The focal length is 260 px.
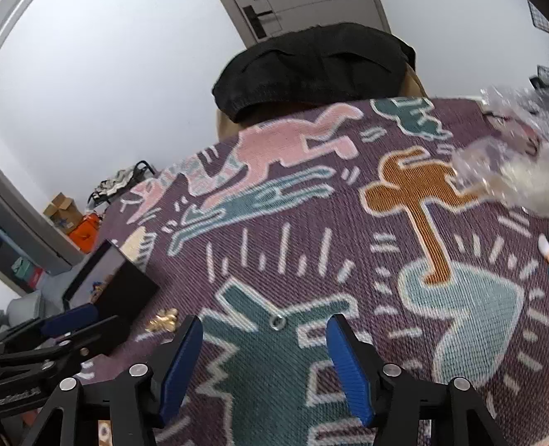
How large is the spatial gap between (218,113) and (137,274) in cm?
48.5

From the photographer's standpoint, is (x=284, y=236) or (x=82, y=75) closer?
(x=284, y=236)

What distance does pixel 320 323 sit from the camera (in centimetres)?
18.4

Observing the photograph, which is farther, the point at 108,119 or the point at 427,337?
the point at 108,119

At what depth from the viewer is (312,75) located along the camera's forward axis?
522 mm

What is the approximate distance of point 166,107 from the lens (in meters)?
1.506

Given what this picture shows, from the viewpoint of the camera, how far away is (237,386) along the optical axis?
0.167m

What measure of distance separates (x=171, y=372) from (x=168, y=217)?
1.158ft

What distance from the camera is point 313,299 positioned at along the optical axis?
0.659ft

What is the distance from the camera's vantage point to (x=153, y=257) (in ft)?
1.084

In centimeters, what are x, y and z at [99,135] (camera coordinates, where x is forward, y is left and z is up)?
(156.1, 132.5, 72.6)

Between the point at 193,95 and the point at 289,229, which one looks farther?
the point at 193,95

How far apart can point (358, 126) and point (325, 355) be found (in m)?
0.323

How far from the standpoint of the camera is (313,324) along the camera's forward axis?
0.185 m

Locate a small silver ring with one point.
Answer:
[278, 322]

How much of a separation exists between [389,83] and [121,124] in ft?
5.874

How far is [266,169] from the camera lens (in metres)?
0.374

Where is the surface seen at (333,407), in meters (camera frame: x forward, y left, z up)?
(0.134, -0.041, -0.120)
